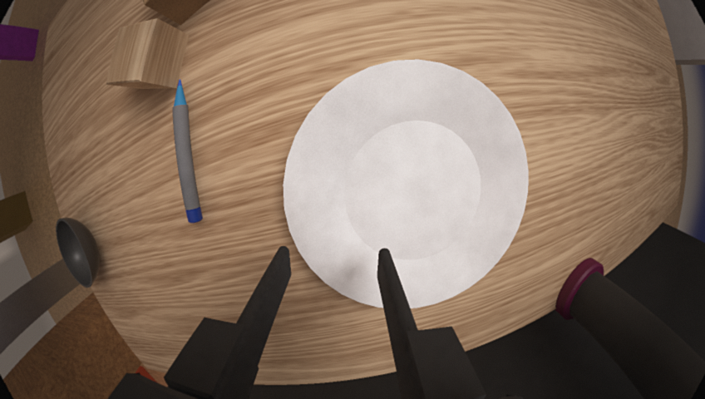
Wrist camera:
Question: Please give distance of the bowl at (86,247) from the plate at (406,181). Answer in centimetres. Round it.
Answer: 34 centimetres

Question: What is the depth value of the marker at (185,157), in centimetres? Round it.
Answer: 15 centimetres

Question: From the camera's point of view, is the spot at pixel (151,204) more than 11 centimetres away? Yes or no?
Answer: yes

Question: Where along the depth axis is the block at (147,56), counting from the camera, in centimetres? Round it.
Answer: 10 centimetres

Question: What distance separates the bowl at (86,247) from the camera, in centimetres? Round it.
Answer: 15 centimetres

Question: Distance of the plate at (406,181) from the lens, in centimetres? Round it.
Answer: 17 centimetres

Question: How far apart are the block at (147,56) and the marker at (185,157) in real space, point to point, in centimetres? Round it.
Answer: 8 centimetres

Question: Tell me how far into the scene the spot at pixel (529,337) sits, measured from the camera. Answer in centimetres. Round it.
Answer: 26 centimetres

